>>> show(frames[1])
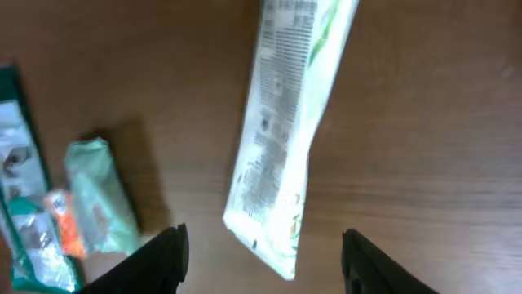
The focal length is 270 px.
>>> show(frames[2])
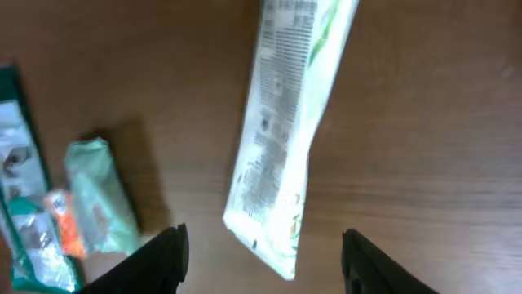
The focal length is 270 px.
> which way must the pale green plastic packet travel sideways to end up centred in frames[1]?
right
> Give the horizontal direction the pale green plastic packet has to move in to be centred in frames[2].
right
